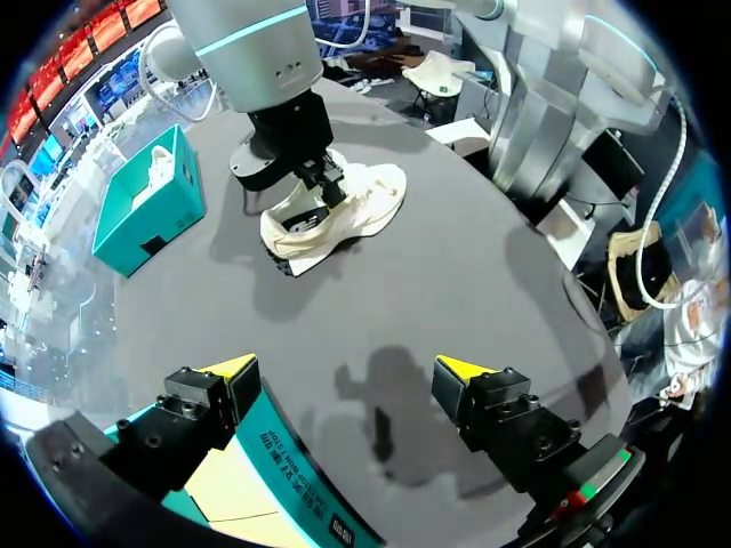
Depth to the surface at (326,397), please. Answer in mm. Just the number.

320

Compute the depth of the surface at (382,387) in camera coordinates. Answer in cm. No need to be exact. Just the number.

32

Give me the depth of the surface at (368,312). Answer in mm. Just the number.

373

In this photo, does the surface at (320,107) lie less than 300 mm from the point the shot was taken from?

yes

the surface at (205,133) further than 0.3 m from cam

yes

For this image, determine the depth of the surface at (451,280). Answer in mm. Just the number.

388

